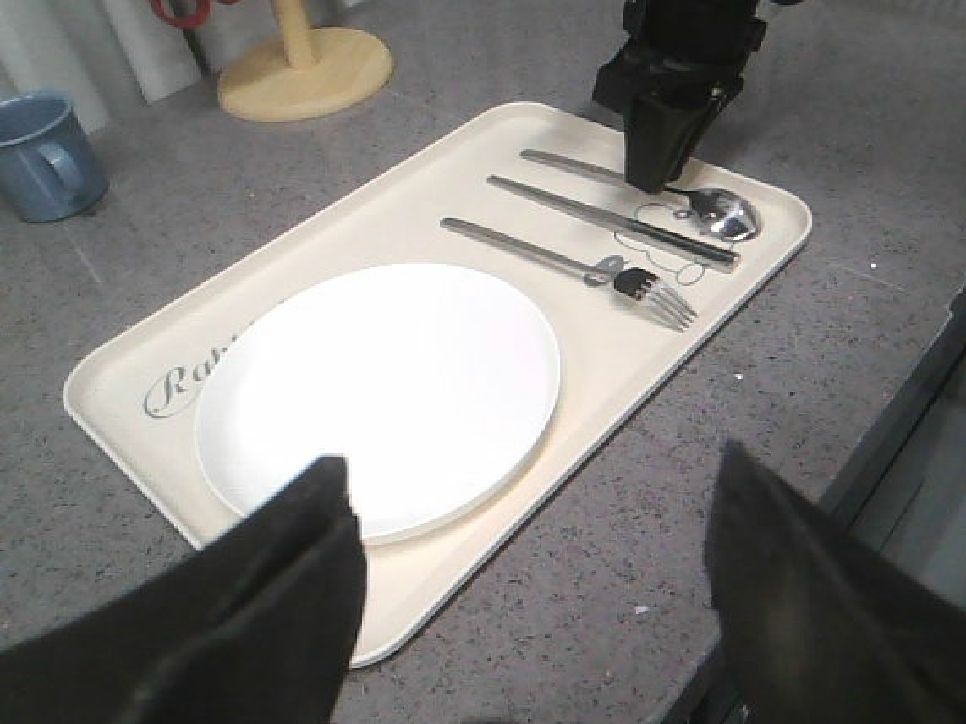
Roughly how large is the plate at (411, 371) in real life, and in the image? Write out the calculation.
Real span ≈ 18.2 cm
Edge pixels: (198, 403), (554, 403)
Span in the image = 554 - 198 = 356 px
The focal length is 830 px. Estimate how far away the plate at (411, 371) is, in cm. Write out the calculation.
Distance = focal length · real span / span in the image = 830 · 18.2 / 356 = 42.4 cm
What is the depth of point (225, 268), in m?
0.542
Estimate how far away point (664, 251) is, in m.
0.503
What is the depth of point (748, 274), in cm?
47.8
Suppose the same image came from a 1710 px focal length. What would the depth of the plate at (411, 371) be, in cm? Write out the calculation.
Distance = focal length · real span / span in the image = 1710 · 18.2 / 356 = 87.4 cm
